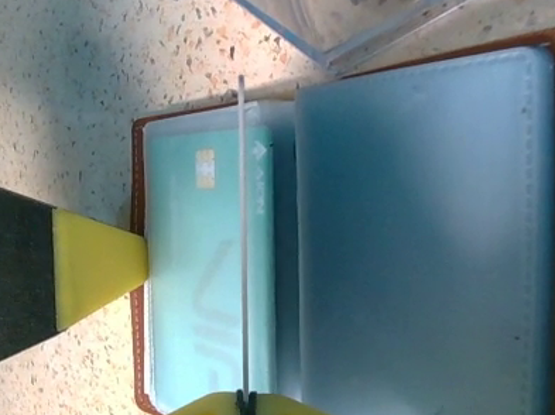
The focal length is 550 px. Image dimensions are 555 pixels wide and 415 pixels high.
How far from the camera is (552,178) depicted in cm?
9.4

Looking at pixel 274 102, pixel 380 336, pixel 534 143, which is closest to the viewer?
pixel 534 143

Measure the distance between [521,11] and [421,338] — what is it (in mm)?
64

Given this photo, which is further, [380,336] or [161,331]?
[161,331]

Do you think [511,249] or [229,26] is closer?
[511,249]

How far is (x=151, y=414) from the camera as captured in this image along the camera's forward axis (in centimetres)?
19.9

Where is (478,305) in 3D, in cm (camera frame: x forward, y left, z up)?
(10.2, -3.6, -1.8)

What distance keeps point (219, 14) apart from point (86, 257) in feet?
0.27

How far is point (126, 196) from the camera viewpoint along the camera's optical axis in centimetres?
20.5

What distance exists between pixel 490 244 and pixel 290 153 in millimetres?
53

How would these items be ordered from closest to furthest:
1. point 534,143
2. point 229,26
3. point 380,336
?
point 534,143
point 380,336
point 229,26

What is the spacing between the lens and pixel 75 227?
15.6 cm

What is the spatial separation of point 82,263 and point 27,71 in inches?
5.71

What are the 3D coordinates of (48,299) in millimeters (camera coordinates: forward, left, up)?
(151, 64, -26)

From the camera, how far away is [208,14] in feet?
0.54

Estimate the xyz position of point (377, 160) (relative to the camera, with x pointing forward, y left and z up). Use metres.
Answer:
(0.113, -0.020, 0.010)

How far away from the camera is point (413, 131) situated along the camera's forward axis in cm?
10.8

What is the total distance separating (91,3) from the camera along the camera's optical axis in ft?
0.70

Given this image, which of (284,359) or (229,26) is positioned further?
(229,26)

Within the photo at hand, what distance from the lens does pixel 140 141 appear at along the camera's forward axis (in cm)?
18.7

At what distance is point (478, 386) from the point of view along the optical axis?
4.07 inches

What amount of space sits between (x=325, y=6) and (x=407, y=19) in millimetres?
23

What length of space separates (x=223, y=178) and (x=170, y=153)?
0.083 feet
